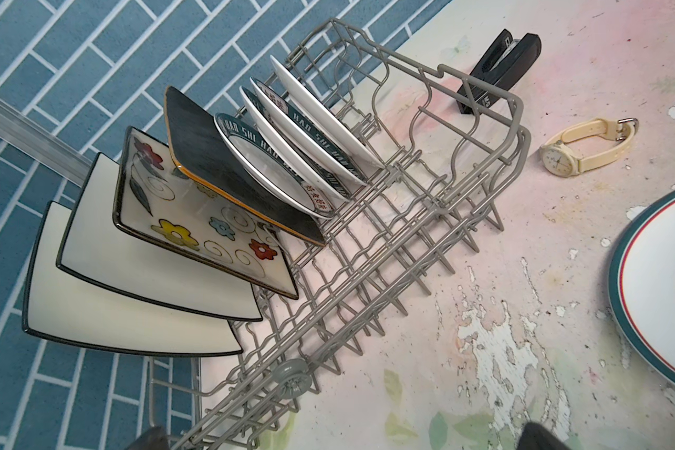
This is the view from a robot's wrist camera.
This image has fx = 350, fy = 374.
To bring the dish rack at (454, 159) to the middle of the view, should the viewport pan left or right?

right

From the camera's view, to which side is the gripper displaced from the cream wristwatch, left or right?

left

